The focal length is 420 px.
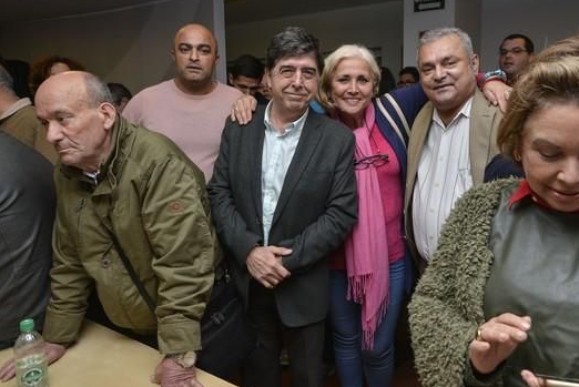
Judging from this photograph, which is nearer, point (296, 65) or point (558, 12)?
point (296, 65)

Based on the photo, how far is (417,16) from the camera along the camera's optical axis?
16.7ft

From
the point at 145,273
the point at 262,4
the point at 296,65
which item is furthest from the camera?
the point at 262,4

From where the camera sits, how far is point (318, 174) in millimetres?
1619

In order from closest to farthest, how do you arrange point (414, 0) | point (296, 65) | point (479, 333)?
point (479, 333) → point (296, 65) → point (414, 0)

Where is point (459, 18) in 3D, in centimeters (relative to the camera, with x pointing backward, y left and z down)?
(-507, -214, -221)

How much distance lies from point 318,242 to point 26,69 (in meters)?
6.96

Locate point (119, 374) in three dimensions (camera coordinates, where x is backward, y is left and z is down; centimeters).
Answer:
(-133, 49, 53)

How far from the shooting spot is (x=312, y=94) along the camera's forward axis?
1696mm

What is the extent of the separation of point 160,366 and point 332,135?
38.4 inches

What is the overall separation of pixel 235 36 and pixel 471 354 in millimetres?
9615

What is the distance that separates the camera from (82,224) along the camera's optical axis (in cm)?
137

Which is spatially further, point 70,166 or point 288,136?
point 288,136

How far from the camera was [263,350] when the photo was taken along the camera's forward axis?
5.97 ft

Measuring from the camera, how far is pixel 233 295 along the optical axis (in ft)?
5.59

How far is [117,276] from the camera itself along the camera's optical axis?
139 cm

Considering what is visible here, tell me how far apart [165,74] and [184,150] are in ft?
16.3

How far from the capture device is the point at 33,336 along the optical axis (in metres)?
1.42

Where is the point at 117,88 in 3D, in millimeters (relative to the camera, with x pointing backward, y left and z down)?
(-4310, 1689, -1046)

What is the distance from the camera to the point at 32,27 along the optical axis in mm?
8590

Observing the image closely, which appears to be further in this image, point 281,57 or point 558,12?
point 558,12

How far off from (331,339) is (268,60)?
1.54 metres

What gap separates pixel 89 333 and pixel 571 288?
4.89 feet
